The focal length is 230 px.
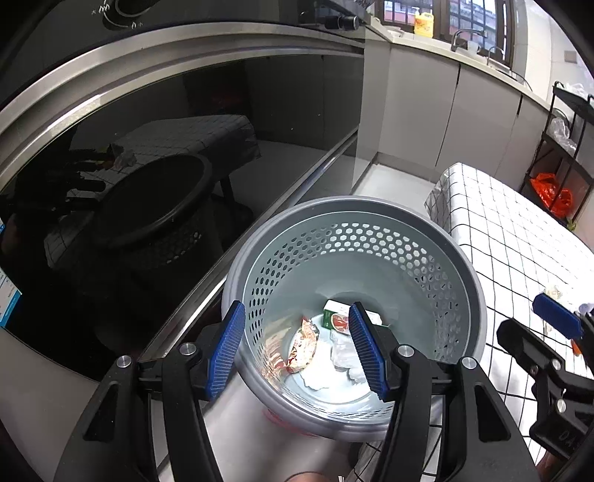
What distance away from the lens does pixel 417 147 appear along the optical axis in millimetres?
1032

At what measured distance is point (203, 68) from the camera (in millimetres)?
158

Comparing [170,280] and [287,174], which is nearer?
[170,280]

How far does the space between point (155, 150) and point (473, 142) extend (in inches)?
51.48

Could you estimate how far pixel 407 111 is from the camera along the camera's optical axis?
92.3 centimetres

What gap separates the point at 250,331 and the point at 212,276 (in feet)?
0.425

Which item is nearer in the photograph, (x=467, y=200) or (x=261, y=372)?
(x=261, y=372)

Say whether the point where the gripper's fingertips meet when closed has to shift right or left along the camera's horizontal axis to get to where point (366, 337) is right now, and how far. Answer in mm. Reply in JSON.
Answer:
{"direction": "right", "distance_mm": 29}

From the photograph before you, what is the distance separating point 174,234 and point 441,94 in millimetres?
1240

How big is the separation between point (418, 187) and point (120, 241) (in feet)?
4.231

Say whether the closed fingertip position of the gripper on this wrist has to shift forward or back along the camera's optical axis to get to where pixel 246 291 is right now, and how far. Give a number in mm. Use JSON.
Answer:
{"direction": "forward", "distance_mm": 90}

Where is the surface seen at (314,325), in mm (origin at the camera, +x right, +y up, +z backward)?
(33, -147, -416)

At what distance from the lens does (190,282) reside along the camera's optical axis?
27.5 centimetres

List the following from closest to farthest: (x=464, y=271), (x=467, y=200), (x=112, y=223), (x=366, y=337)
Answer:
1. (x=366, y=337)
2. (x=112, y=223)
3. (x=464, y=271)
4. (x=467, y=200)

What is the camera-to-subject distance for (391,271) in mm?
326

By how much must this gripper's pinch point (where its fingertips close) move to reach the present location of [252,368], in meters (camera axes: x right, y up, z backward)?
(-0.033, -0.055, -0.021)

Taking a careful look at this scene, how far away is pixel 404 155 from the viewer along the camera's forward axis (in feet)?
3.651

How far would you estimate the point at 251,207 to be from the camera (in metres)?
0.340

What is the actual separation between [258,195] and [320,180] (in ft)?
0.818

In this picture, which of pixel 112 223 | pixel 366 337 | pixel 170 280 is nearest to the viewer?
pixel 366 337

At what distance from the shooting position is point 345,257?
1.117 feet

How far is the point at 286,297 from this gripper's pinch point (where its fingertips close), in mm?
207

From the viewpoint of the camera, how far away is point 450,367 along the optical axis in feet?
0.213

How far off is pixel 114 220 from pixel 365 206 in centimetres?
28.3

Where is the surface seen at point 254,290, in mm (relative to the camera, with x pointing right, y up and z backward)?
(-47, -46, -244)

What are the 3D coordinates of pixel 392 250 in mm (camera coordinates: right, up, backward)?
(135, -3, -304)

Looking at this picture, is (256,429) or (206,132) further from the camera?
(256,429)
